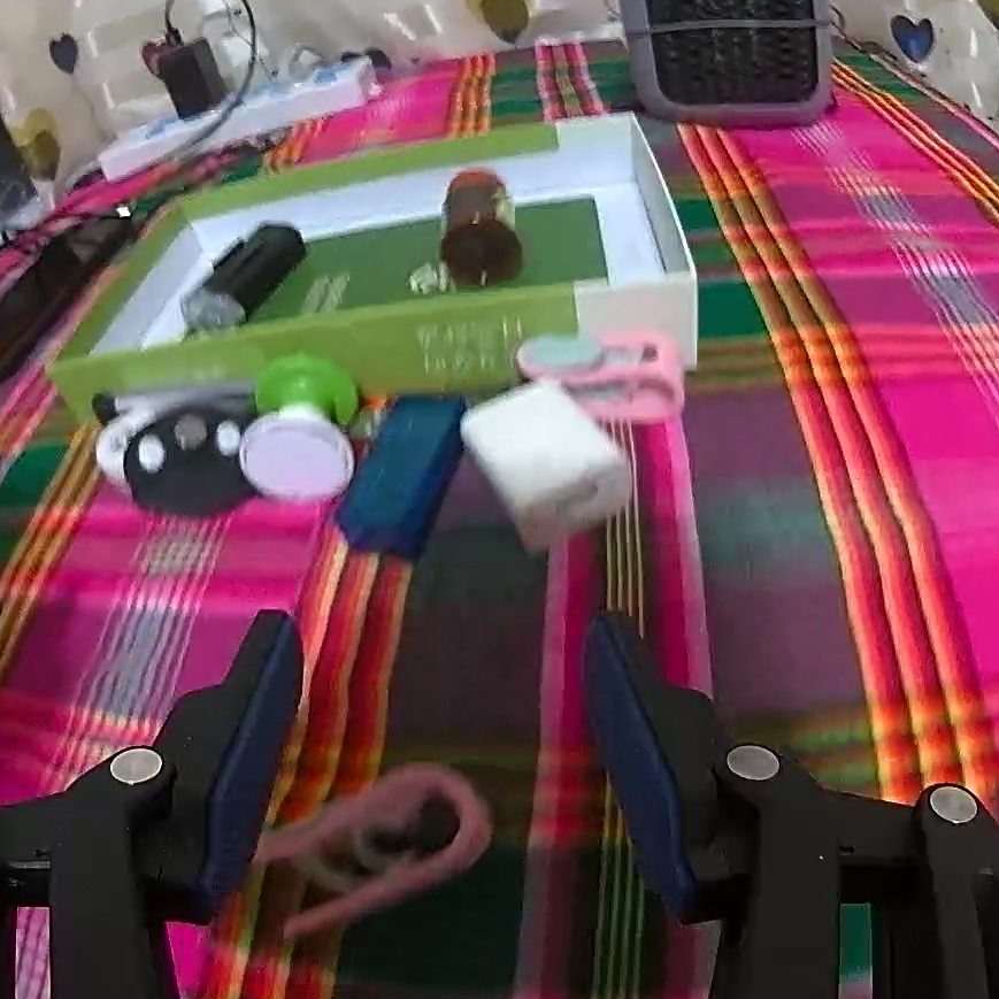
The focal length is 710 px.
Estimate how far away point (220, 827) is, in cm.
7.0
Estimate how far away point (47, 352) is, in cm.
34.1
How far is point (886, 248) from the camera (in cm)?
23.7
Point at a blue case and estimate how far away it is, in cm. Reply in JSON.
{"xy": [405, 473], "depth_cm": 19.4}
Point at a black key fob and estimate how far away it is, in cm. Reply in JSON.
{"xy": [186, 467], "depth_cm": 21.2}
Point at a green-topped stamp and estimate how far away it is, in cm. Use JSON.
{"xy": [299, 427], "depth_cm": 19.4}
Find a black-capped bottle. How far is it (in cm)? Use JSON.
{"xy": [244, 277], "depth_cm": 29.3}
